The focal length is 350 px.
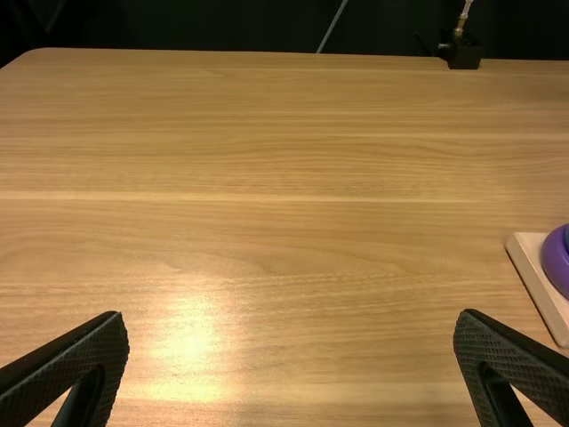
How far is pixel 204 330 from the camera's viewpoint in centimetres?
22.0

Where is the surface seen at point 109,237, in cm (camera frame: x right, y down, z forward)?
(-14.0, 2.1, 27.2)

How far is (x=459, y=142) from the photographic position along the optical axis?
0.39 m

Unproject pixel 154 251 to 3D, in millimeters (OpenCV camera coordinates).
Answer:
(-101, 30, 264)

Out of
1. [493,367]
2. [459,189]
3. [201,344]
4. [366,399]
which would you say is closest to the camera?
[493,367]

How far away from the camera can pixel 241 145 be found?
36.9 centimetres

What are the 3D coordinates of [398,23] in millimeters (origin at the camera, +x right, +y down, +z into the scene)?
(195, -330, 603)

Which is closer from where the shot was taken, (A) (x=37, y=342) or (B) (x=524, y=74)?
(A) (x=37, y=342)

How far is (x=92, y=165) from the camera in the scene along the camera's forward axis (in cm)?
33.9

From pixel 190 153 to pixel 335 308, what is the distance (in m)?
0.22

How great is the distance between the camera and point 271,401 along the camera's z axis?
0.19m

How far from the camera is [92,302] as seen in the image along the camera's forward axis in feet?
0.76

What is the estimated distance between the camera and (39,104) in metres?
0.42

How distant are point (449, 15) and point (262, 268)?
0.59 meters

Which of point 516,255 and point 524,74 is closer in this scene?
point 516,255

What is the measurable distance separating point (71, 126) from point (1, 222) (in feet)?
0.49

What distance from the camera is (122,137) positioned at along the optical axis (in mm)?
376

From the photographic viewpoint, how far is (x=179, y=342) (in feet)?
0.70

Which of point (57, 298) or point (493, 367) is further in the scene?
point (57, 298)

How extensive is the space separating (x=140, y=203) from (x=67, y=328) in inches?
4.64

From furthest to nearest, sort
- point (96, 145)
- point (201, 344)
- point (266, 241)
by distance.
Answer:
point (96, 145) > point (266, 241) > point (201, 344)

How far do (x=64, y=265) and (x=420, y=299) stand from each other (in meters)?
0.26

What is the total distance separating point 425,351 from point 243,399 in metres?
0.11
